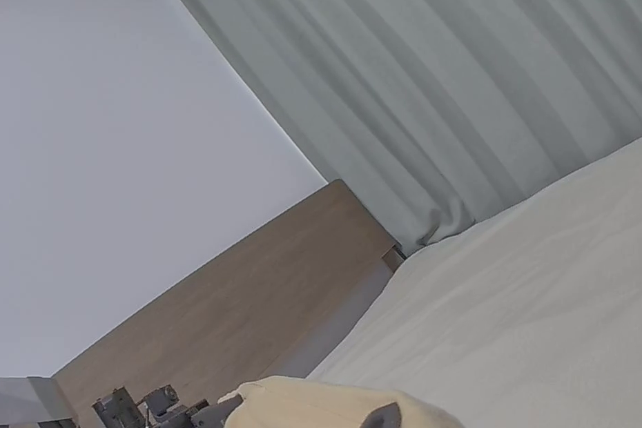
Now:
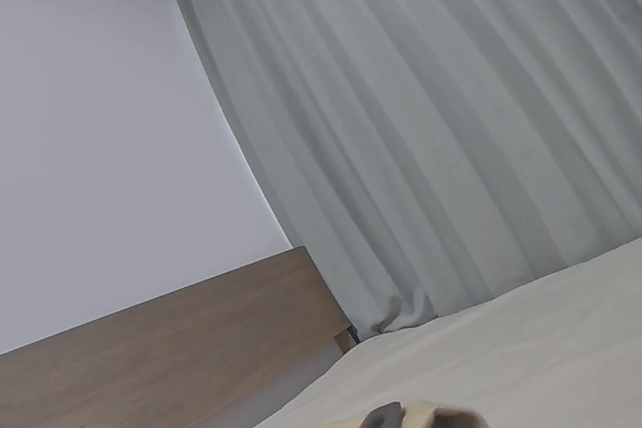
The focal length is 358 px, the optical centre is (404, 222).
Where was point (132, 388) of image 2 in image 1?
[221, 338]
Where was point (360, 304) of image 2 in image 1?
[402, 222]
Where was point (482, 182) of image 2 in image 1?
[503, 94]
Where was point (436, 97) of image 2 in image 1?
[450, 20]
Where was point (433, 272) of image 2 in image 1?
[467, 182]
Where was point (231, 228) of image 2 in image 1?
[268, 174]
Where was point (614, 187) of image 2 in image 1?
[625, 88]
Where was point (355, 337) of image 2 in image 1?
[402, 254]
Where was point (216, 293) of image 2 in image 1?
[272, 237]
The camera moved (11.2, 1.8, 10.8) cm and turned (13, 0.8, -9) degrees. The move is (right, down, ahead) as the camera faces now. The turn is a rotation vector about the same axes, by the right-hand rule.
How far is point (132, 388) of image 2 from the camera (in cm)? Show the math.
Match in image 1: (221, 338)
Lens distortion: too large to triangulate
Estimated depth ≈ 79.1 cm
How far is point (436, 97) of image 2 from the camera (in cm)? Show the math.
Match in image 1: (450, 20)
Lens distortion: too large to triangulate
Estimated depth ≈ 106.1 cm
